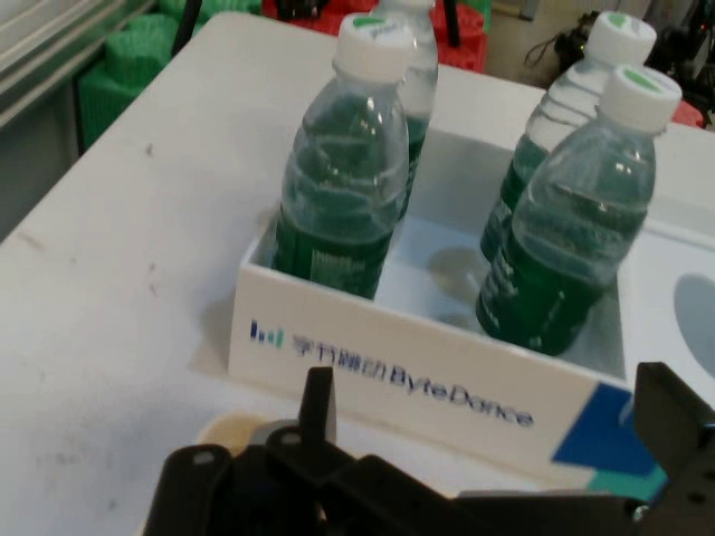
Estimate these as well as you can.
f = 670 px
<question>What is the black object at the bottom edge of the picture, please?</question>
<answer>A robot gripper</answer>
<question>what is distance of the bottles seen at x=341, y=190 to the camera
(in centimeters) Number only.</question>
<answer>30.8</answer>
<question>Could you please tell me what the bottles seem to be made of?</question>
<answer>Clear plastic</answer>
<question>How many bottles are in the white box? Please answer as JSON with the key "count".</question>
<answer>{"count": 4}</answer>
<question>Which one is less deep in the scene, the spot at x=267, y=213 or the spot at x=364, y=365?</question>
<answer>spot at x=364, y=365</answer>
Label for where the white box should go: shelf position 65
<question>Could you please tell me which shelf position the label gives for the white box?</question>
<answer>The label gives shelf position 65 for the white box.</answer>
